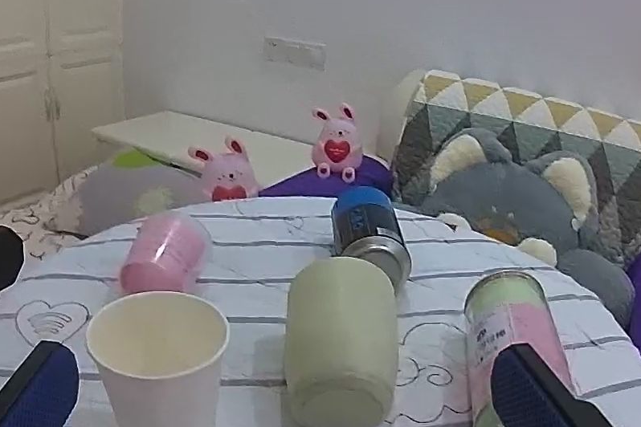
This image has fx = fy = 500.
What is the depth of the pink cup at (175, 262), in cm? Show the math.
Actual size ≈ 5.8 cm
Endpoints: (133, 243), (199, 273)
Size in pixels = √((199 - 133)² + (273 - 243)²) = 72 px
Distance = focal length × actual size / size in pixels = 500 × 5.8 / 72 = 40.3 cm
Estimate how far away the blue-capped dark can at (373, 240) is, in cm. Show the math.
Actual size ≈ 6.0 cm
Endpoints: (335, 253), (400, 231)
Size in pixels = √((400 - 335)² + (253 - 231)²) = 69 px
Distance = focal length × actual size / size in pixels = 500 × 6.0 / 69 = 43.5 cm
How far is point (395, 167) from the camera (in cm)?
118.1
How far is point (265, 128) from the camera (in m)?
1.718
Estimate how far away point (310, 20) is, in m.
1.470
